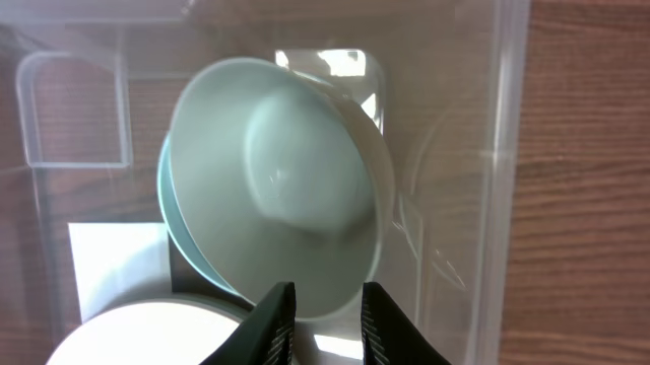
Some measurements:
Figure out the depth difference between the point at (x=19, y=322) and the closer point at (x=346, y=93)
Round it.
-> 0.03 metres.
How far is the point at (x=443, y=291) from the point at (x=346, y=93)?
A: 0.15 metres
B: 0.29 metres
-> A: 0.15 metres
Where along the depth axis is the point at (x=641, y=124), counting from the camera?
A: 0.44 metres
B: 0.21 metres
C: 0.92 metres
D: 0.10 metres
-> B: 0.21 metres
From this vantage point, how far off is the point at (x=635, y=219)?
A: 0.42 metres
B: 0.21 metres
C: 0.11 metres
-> B: 0.21 metres
